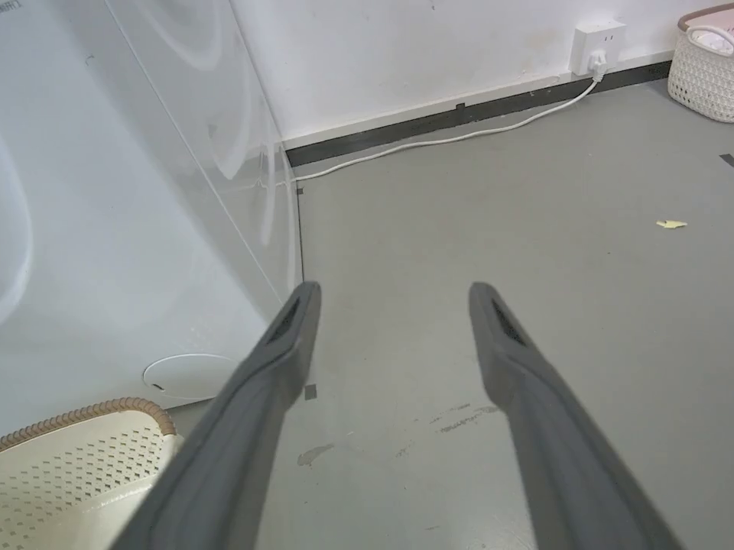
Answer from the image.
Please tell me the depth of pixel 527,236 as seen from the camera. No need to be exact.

about 61 cm

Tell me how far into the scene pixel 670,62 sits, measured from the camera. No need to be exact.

about 81 cm

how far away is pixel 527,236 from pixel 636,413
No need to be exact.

about 30 cm

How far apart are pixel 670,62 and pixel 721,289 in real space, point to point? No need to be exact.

about 65 cm

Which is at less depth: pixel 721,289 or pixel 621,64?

pixel 721,289

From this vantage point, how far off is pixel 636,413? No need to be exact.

about 42 cm

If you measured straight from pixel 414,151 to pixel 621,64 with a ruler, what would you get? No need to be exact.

about 51 cm

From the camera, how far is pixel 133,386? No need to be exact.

about 44 cm

